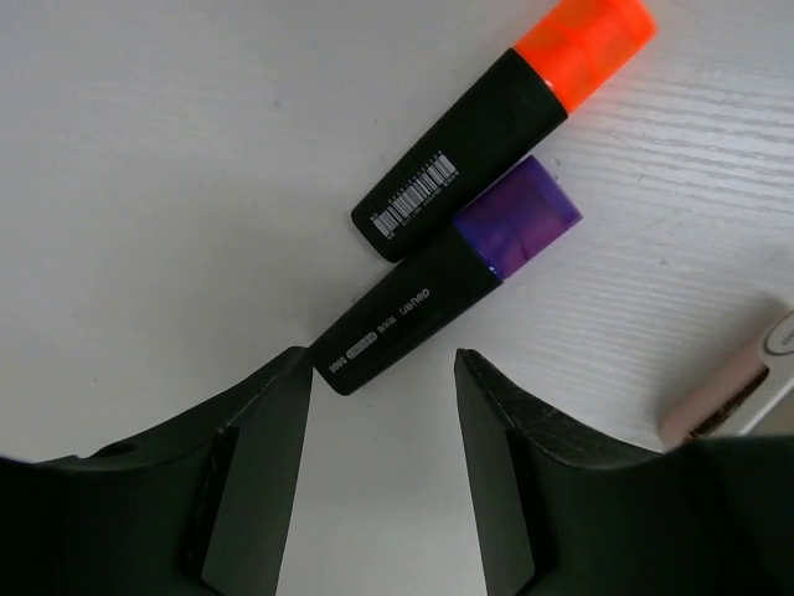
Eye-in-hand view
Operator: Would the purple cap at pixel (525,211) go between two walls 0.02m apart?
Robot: nope
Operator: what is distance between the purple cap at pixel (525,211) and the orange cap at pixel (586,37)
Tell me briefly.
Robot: Estimated: 0.051m.
